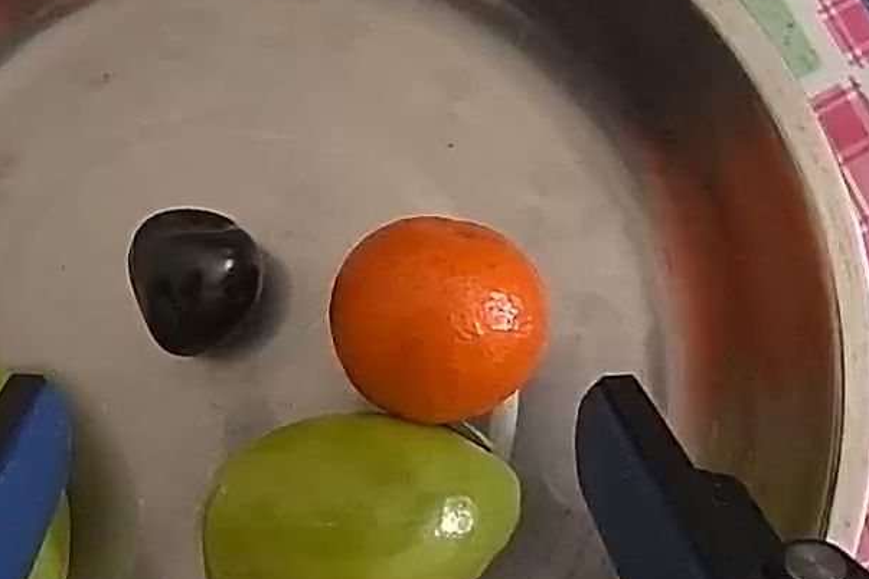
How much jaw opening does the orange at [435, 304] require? 3.6 centimeters.
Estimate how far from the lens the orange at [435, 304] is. 13.8 centimeters.
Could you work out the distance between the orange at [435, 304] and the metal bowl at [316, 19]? 7.6 centimeters.
